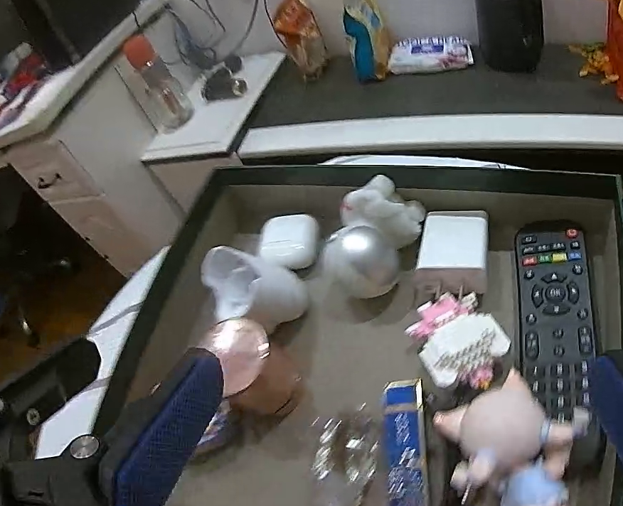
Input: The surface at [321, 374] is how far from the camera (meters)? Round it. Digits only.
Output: 0.26
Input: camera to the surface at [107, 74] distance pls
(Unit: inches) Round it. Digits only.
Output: 37
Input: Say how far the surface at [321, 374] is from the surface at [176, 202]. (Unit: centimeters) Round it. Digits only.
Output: 106
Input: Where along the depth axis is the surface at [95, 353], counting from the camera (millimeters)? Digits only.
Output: 145
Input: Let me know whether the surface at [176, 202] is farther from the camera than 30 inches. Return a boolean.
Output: true
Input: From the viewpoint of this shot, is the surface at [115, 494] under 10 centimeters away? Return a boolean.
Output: true
